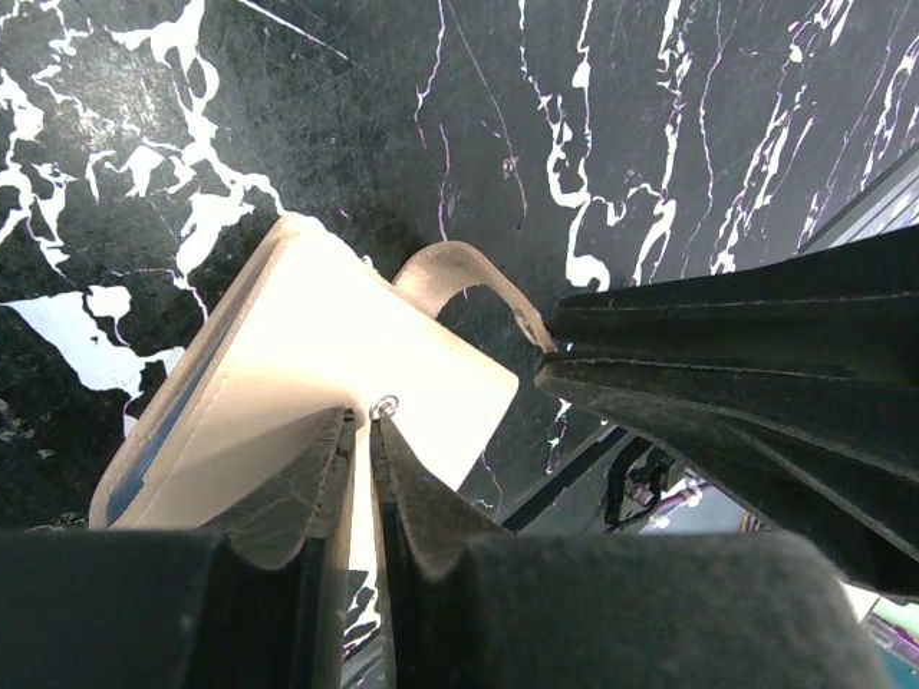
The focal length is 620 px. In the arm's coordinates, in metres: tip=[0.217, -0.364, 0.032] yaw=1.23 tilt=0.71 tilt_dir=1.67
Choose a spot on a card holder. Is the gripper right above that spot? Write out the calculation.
Card holder: pixel (348, 323)
Spot straight below the gripper: (317, 388)
Gap right in the picture ~ -0.001 m
Gap up in the picture ~ 0.028 m
Picture right, in the arm's axes = (cos(yaw), sin(yaw)) = (cos(1.23), sin(1.23)) = (0.334, 0.942)
Picture up, in the arm's axes = (-sin(yaw), cos(yaw)) = (-0.942, 0.334)
Move = gap right * picture right + gap up * picture up = -0.001 * (0.334, 0.942) + 0.028 * (-0.942, 0.334) = (-0.027, 0.008) m
Goal = tip + move = (0.217, -0.364) + (-0.027, 0.008) = (0.190, -0.356) m
Distance to move = sqrt((-0.027)**2 + 0.008**2) = 0.028 m
Lined up (within 0.02 m)? 0.028 >= 0.02, so no
